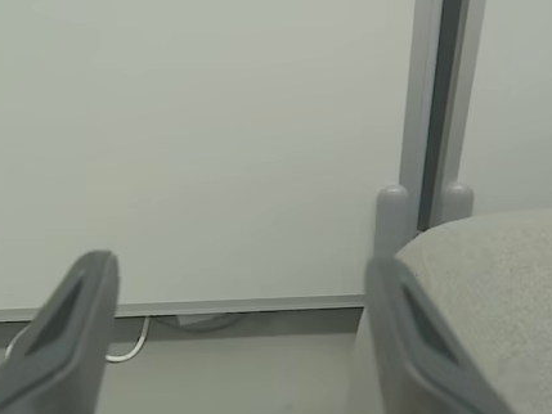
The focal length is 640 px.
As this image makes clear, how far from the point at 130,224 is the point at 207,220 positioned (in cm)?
9.8

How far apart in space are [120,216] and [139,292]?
0.116 metres

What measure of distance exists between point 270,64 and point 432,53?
182mm

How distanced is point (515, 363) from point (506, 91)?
48.4 centimetres

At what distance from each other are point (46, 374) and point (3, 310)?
843 mm

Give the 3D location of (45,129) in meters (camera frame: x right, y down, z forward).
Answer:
(-0.270, -0.092, 0.729)

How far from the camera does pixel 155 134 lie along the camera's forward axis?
2.432 ft

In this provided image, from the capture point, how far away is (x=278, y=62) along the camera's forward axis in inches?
28.12

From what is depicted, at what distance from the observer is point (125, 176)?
76.1 cm

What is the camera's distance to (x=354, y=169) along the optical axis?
0.779m

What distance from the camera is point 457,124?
76.1 centimetres

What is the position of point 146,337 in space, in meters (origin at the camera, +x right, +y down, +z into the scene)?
(-0.190, 0.189, 0.900)

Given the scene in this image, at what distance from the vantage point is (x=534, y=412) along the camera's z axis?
305 mm

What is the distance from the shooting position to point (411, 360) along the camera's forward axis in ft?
0.268

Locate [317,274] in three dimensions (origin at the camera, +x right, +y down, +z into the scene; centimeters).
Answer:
(5.3, 9.0, 84.3)

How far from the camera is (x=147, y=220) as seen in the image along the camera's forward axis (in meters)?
0.790

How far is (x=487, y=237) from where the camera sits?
1.515ft

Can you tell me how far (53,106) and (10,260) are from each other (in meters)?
0.223
